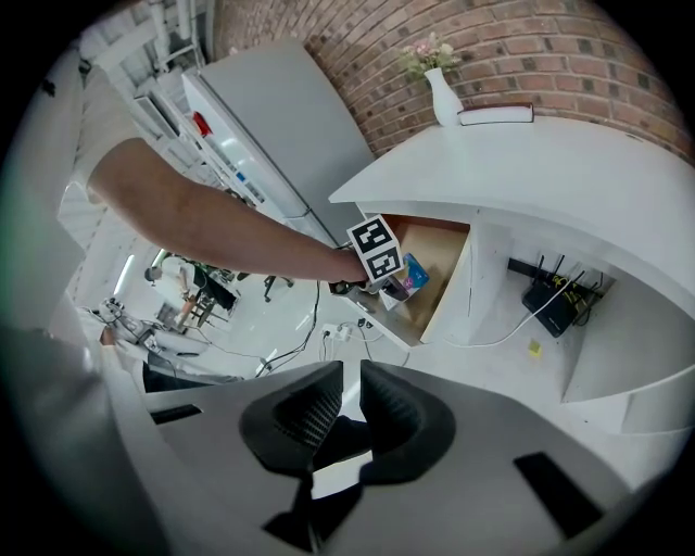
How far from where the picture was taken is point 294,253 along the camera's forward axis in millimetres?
216

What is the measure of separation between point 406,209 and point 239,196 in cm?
181.7

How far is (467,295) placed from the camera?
0.380 meters

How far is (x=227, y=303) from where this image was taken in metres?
2.213

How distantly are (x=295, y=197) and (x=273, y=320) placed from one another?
1366mm

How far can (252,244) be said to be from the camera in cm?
18.4

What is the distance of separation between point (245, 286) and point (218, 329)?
0.905 metres

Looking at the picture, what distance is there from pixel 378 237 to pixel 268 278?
2163 mm

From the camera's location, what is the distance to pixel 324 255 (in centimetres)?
24.2

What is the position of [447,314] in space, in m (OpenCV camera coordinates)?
(0.213, 0.080, 0.326)

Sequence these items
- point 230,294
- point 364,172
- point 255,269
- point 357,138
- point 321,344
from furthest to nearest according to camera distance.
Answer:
1. point 230,294
2. point 321,344
3. point 357,138
4. point 364,172
5. point 255,269

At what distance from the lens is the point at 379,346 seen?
914 mm

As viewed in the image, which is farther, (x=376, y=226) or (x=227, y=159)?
(x=227, y=159)

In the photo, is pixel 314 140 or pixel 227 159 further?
pixel 227 159

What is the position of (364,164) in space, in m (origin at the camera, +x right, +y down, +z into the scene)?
(0.074, -0.641, 0.818)

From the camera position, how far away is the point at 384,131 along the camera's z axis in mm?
701

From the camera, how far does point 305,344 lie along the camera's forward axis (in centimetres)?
120.3

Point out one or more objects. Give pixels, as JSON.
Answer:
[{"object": "book", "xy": [494, 112]}, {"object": "router", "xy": [554, 304]}, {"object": "vase", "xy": [441, 91]}]
